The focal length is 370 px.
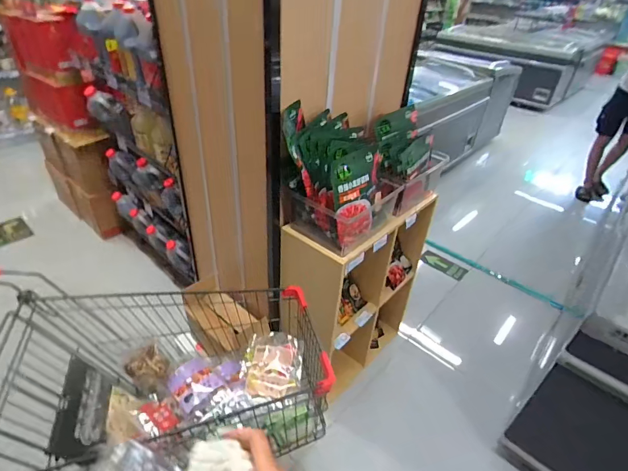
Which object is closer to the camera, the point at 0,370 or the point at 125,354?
the point at 0,370

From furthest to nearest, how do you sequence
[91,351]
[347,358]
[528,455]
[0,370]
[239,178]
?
[347,358], [528,455], [239,178], [91,351], [0,370]

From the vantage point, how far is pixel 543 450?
1351mm

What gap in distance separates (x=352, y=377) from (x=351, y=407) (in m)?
0.142

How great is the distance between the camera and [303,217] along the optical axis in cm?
116.4

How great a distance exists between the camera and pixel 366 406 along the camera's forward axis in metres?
1.795

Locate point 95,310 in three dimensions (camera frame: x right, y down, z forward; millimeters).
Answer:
(-570, 195, 971)

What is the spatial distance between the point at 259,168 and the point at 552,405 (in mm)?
1244

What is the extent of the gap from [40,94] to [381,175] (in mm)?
2124

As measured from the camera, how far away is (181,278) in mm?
2427

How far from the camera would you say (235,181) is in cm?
126.2

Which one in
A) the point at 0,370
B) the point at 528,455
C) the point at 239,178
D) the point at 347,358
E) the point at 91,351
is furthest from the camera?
the point at 347,358

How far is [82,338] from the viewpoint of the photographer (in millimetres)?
1017

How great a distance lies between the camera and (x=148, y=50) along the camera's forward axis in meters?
1.406

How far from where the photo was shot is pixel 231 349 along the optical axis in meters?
1.144

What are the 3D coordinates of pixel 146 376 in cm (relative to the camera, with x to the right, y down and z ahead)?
(-47.0, 39.5, 104.6)

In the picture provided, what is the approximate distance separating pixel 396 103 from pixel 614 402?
119.3 cm

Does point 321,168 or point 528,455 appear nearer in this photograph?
point 321,168

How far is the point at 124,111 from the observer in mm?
1936

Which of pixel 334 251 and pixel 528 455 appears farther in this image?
pixel 528 455

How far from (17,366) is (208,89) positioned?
0.869 metres

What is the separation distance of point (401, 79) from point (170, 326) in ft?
3.837

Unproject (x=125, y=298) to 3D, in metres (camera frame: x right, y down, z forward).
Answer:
(-0.493, 0.166, 0.974)
